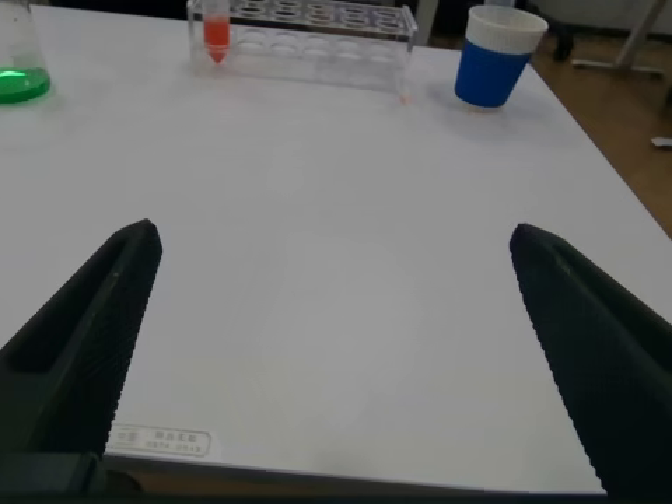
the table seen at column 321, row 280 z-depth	304mm
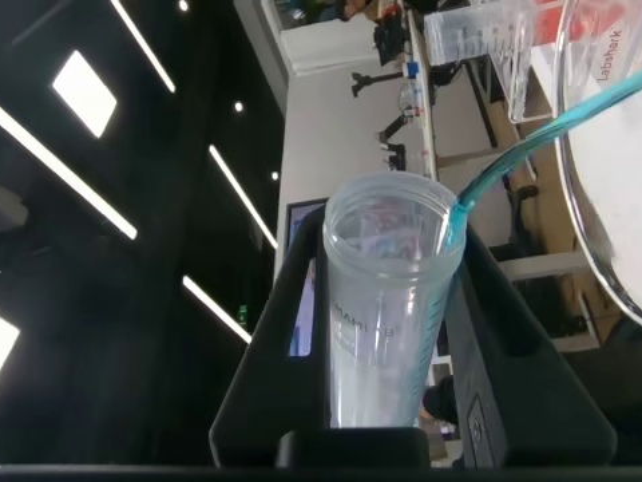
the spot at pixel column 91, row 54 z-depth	4339mm
